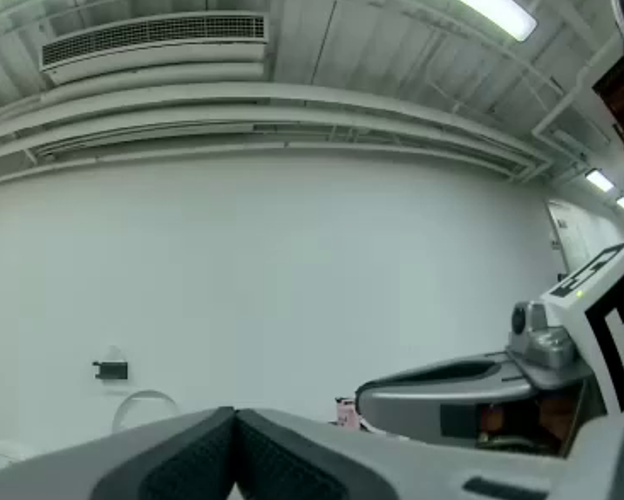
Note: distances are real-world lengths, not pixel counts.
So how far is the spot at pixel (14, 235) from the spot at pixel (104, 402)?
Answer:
1.50 metres
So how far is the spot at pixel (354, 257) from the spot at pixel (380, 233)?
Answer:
0.31 metres
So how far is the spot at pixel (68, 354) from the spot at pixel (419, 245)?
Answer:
2.53 metres
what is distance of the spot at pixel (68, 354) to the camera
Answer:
0.97 metres
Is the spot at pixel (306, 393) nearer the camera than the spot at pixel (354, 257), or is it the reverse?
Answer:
the spot at pixel (306, 393)
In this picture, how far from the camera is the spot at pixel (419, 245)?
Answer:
2.03 metres
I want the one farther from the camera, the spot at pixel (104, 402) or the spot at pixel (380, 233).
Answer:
the spot at pixel (380, 233)
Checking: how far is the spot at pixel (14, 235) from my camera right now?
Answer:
1.10 metres
